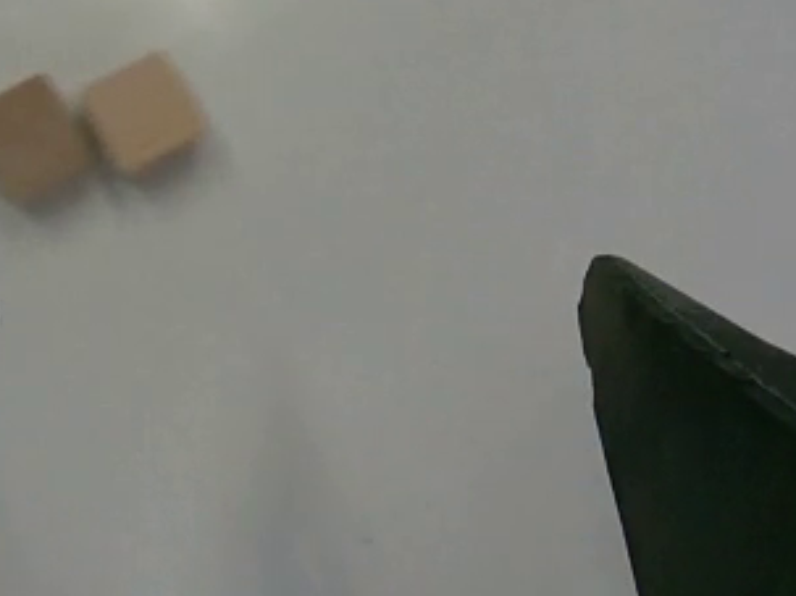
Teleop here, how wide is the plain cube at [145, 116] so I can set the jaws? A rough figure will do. 3 cm
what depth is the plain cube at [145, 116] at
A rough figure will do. 33 cm
